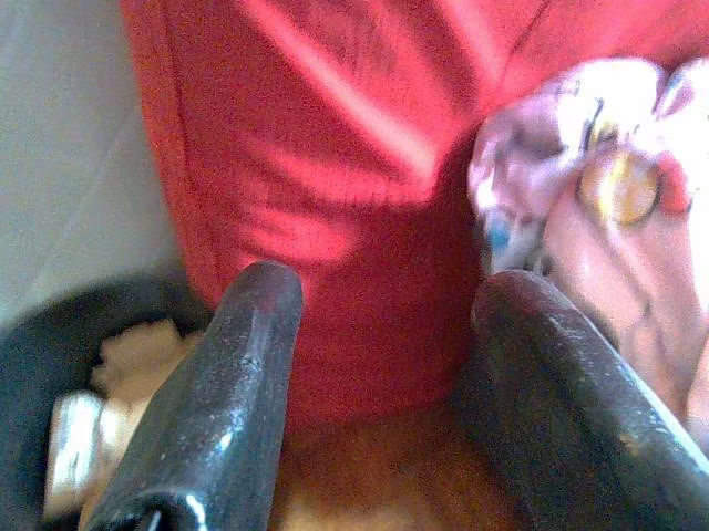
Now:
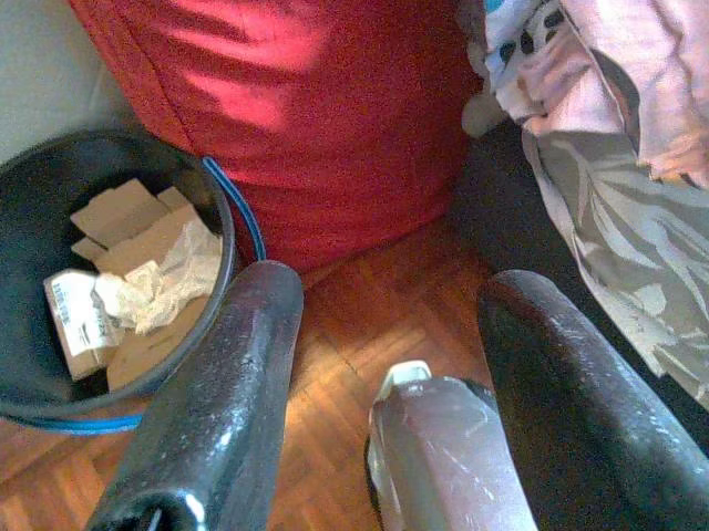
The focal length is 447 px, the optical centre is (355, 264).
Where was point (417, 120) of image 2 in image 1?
[428, 311]
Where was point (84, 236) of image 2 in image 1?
[107, 362]
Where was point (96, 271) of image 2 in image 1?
[106, 399]
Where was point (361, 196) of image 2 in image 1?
[368, 370]
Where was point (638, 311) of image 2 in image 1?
out of view
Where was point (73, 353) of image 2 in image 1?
[54, 487]
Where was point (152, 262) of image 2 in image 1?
hidden
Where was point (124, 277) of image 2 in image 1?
[131, 406]
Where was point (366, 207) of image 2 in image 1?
[371, 380]
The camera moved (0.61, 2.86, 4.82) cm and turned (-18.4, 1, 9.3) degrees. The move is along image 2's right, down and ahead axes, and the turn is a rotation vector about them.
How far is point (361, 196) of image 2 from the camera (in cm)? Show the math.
Match in image 1: (368, 370)
Lens distortion: small
Without the rotation = (368, 370) rotated by (18.4, -1, -9.3) degrees = (365, 222)
Parallax in y = 222 - 196 = 26 px
Pixels from centre = 222 - 264 = -42 px
Depth = (focal length * move down - pixels from centre * move ahead) / parallax = (447 * 2.86 - (-42) * 4.82) / 26 = (1278.42 - (-202.44)) / 26 = 1480.86 / 26 = 57.0 cm
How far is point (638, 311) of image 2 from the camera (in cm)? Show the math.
Match in image 1: out of view, so can't triangulate
Depth: about 43.8 cm
